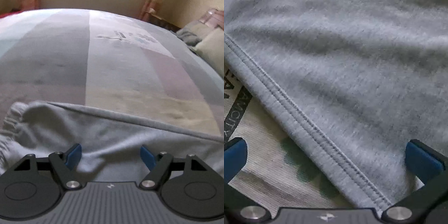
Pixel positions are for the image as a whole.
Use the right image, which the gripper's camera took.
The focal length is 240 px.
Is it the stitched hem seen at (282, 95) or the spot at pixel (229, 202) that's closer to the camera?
the spot at pixel (229, 202)
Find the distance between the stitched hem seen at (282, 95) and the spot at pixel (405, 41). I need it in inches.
~4.1 inches
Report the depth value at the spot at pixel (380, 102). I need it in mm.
~173 millimeters
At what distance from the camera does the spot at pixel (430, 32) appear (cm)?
~18.1 centimeters
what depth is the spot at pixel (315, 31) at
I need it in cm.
~20.1 centimeters
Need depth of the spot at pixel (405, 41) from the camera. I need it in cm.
~18.3 centimeters
